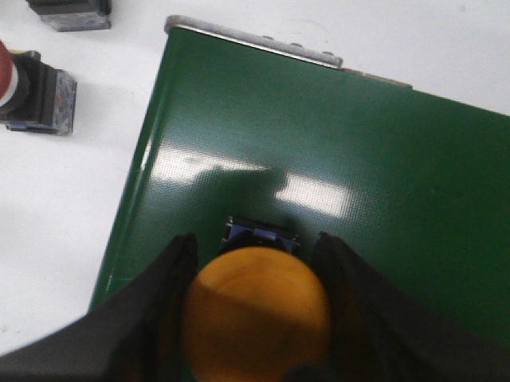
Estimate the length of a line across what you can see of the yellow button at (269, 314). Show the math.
Physical size ≈ 3.7 cm
Edge pixels: (183, 314), (328, 314)
Size in pixels = 328 - 183 = 145 px
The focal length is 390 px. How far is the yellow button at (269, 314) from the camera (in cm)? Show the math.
Depth = focal length * physical size / size in pixels = 390 * 3.7 / 145 = 10.0 cm
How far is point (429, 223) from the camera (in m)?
0.169
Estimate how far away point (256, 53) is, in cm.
17.1
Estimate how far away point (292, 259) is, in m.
0.106
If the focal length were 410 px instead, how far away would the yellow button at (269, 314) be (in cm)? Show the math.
Depth = focal length * physical size / size in pixels = 410 * 3.7 / 145 = 10.5 cm
